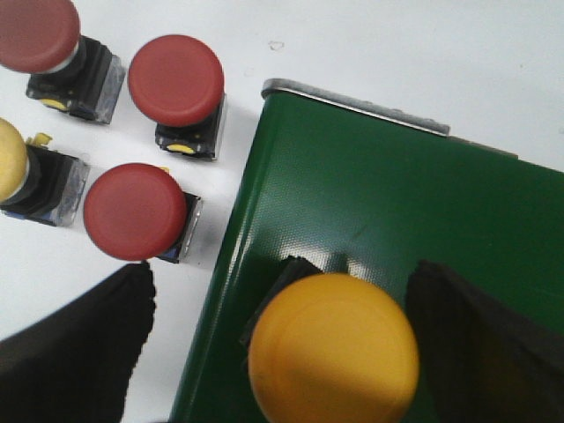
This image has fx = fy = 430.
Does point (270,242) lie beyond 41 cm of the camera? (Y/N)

N

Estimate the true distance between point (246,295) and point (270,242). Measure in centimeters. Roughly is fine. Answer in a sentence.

That's roughly 2 cm.

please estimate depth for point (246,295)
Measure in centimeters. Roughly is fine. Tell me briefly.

Looks like 17 cm.

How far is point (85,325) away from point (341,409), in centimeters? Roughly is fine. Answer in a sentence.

My estimate is 5 cm.

